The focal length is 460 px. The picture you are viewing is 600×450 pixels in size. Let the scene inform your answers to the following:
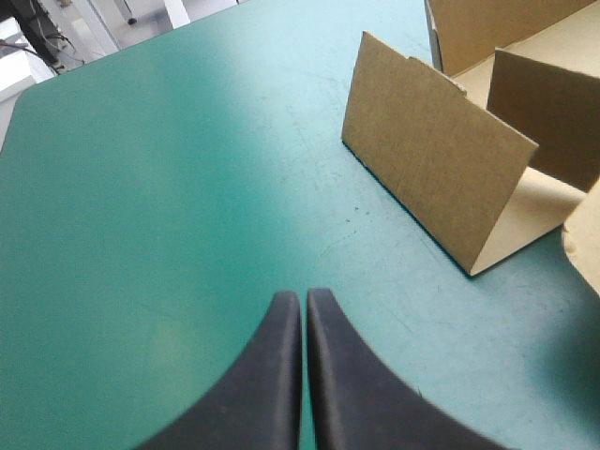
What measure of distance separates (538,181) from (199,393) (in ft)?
0.911

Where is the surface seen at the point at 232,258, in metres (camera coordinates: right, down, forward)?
(-0.050, 0.044, 0.364)

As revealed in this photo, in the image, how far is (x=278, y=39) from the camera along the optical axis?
0.568 m

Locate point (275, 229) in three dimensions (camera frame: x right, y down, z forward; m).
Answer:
(-0.017, 0.022, 0.372)

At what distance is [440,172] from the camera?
31.0 cm

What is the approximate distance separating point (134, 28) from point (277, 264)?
2.441 m

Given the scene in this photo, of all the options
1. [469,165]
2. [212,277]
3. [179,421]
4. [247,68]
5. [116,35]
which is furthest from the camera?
[116,35]

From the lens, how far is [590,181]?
29.8 centimetres

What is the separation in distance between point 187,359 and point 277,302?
0.238 m

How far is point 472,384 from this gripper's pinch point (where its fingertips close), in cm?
18.6

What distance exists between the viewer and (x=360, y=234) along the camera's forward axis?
348 mm

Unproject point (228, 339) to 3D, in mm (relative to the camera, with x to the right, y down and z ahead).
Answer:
(-46, 95, 318)

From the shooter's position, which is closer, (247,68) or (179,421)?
(179,421)

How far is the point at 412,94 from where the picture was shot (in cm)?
31.9

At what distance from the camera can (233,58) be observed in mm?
566

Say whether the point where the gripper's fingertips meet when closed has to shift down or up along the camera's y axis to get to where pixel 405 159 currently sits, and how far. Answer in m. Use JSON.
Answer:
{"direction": "up", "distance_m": 0.063}

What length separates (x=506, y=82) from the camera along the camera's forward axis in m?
0.308

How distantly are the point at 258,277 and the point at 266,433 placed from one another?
0.939ft

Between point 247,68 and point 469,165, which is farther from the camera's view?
point 247,68

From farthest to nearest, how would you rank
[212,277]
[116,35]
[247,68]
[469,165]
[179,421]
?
[116,35] → [247,68] → [212,277] → [469,165] → [179,421]

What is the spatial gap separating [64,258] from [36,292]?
0.035 m

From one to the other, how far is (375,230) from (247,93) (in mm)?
244

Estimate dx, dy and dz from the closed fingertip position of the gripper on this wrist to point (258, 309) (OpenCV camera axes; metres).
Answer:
(-0.028, 0.045, 0.208)

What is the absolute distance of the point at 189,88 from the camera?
54.7 cm

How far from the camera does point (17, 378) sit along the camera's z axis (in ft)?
1.126

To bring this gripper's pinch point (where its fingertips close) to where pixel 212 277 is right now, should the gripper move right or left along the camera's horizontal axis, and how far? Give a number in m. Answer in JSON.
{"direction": "left", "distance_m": 0.066}
